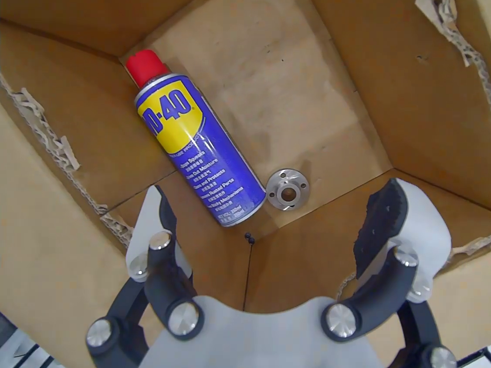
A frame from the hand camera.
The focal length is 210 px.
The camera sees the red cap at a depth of 188 mm.
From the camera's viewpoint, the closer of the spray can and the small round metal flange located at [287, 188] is the spray can.
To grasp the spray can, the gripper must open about 59 mm.
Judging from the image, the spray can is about 188 mm long.
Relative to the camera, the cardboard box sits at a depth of 228 mm.
